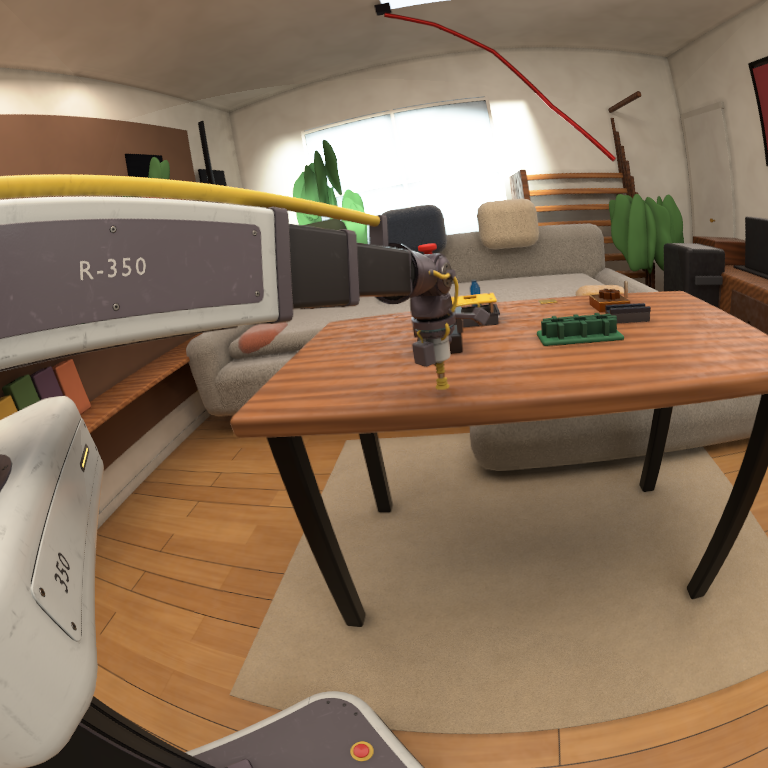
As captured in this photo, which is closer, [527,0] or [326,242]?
[326,242]

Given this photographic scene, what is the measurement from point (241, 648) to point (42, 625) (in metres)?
1.259

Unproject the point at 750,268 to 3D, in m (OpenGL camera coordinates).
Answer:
(2.465, 0.777, -1.695)

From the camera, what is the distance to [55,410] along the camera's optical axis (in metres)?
0.249

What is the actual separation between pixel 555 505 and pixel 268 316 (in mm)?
1467

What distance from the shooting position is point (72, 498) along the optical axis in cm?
19.7

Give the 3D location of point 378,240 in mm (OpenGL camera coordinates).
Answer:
(-7, 182, -468)

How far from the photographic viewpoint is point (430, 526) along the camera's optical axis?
145.8 cm

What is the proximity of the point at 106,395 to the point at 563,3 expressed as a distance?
3928mm

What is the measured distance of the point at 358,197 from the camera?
3089 millimetres

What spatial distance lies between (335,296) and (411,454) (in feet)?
5.428

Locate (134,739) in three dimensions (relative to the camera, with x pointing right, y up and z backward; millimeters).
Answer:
(-371, -529, -313)

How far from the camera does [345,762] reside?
20.12 inches

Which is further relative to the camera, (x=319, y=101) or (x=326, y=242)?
(x=319, y=101)

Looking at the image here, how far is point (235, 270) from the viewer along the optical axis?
0.256 metres

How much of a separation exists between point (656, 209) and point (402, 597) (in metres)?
2.997

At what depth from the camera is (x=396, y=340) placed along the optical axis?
1.013 metres

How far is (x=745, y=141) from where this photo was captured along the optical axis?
1601mm

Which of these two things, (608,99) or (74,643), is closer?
(74,643)

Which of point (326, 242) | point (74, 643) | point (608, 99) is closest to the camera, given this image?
point (74, 643)

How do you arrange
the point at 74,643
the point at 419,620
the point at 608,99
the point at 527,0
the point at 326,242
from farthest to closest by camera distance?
the point at 608,99
the point at 527,0
the point at 419,620
the point at 326,242
the point at 74,643

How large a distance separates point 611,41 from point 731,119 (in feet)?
4.116

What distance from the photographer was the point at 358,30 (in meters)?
2.008
